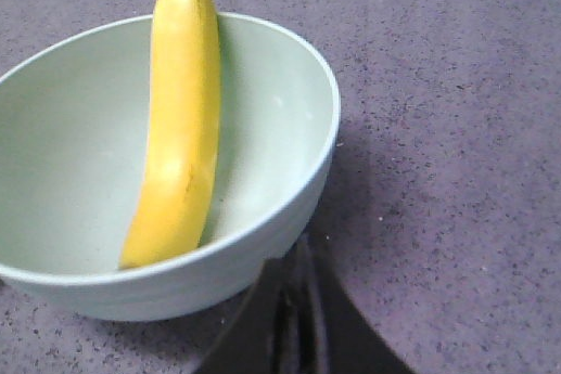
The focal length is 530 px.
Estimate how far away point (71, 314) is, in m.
0.302
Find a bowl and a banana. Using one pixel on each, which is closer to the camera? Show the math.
Bowl: at (43, 158), depth ≈ 32.2 cm
Banana: at (171, 211), depth ≈ 28.1 cm
Depths: 28.1 < 32.2
Closer: banana
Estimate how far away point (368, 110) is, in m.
0.401
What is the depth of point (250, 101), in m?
0.351
